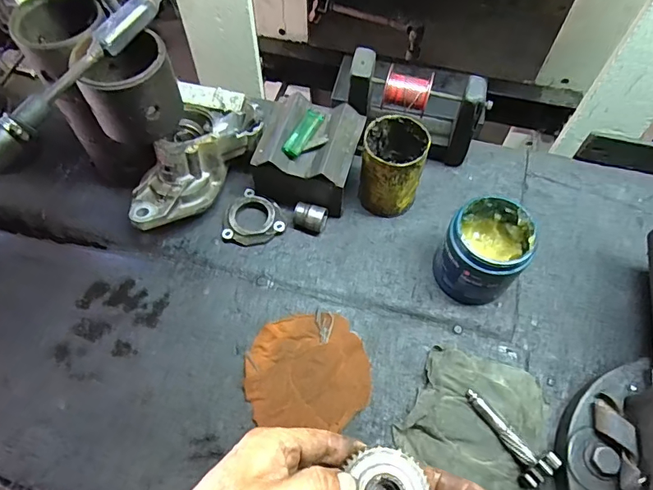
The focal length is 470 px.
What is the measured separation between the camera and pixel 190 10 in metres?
0.765

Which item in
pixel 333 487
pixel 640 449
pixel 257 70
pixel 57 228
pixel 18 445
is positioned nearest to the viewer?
pixel 333 487

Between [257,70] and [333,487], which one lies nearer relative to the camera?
[333,487]

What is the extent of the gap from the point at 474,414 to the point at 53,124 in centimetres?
63.2

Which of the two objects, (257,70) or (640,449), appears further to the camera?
(257,70)

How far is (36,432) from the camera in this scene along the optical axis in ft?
1.633

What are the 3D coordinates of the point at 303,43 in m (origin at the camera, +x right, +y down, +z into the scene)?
(-0.056, -0.483, 1.114)

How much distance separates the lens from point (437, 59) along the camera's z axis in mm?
2005

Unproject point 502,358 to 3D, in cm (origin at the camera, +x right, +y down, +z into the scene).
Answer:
(20.2, 13.0, 54.1)

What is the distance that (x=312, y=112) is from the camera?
0.596 m

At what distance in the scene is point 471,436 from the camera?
48.7cm

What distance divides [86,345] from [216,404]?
0.176 metres

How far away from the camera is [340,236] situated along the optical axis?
60.8 centimetres

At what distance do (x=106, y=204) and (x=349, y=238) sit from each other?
33.7 centimetres

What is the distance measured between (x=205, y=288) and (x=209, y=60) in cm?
47.9

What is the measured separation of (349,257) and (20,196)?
473 millimetres

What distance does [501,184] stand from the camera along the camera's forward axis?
0.648 metres

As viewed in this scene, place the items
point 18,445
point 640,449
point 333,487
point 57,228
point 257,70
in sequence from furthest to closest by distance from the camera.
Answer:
point 257,70
point 57,228
point 18,445
point 640,449
point 333,487

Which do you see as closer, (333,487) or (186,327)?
(333,487)

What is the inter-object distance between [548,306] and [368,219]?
24.4 cm

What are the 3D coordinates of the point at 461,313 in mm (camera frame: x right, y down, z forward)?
(161, 82, 561)

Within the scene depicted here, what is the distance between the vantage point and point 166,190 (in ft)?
1.884

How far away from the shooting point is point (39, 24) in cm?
48.4
